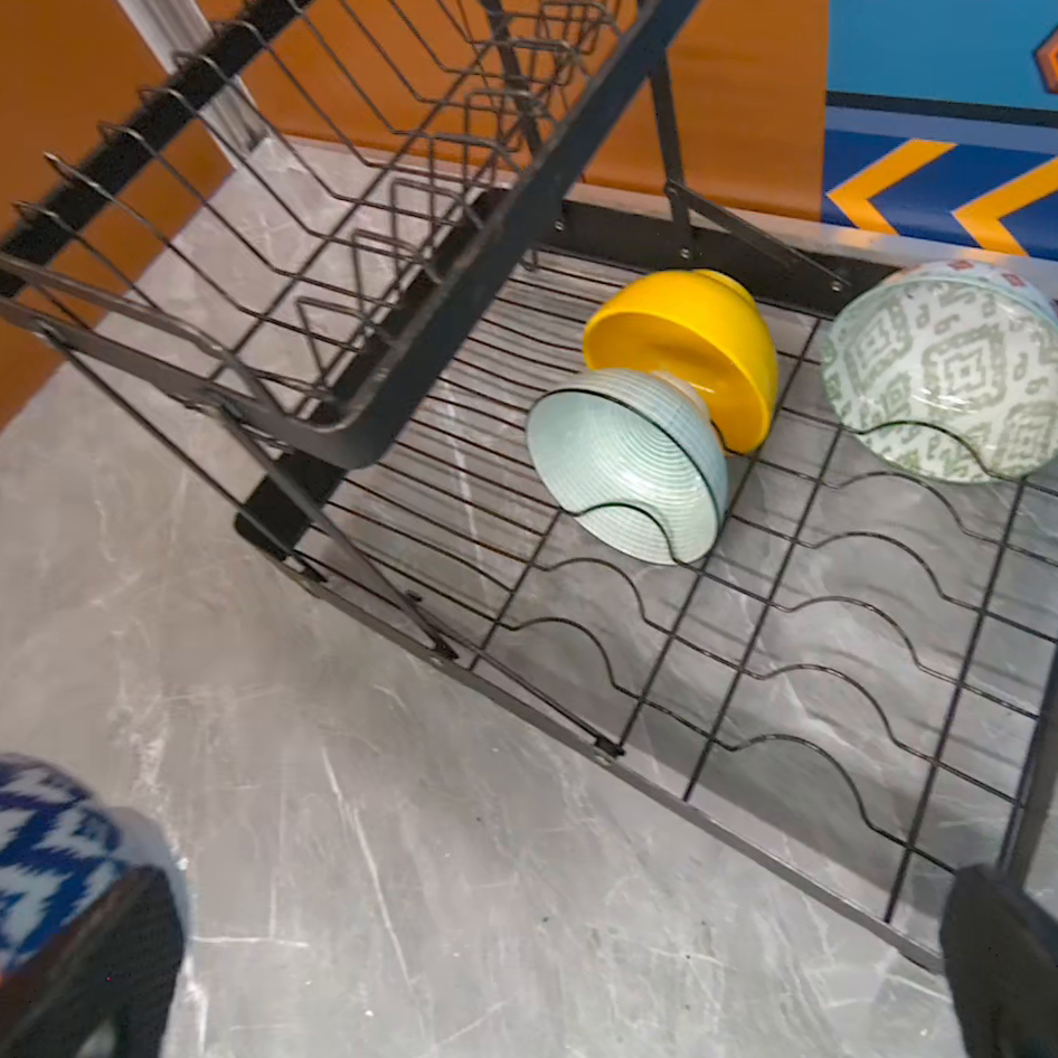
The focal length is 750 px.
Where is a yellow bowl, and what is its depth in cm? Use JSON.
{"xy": [682, 324], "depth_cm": 36.2}
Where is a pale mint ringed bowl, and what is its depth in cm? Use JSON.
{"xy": [623, 442], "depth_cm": 42.7}
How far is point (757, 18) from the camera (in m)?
0.47
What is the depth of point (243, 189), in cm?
73.7
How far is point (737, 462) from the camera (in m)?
0.45
